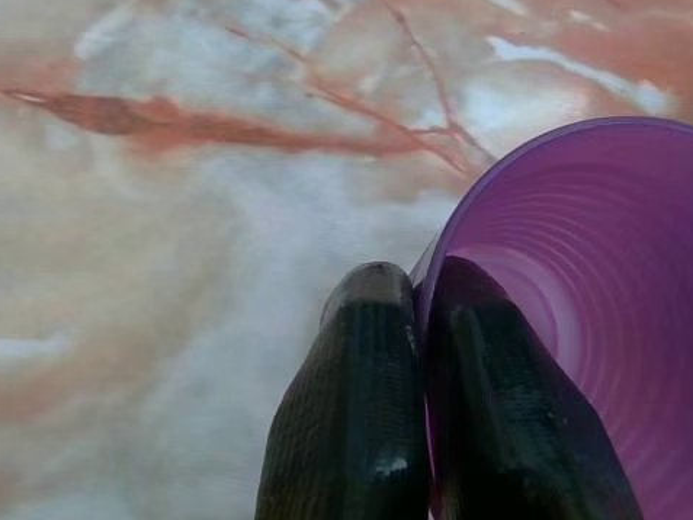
**Question:** Camera distance of point (551,269)? Roughly is fine.
**Answer:** Approx. 15 centimetres.

**Question:** Which sits in front relative to the camera, point (31,446) or point (331,55)?
**Answer:** Point (31,446).

**Question:** In this picture, how far from the camera is point (590,423)? Roughly is fine.
**Answer:** Approx. 6 centimetres.

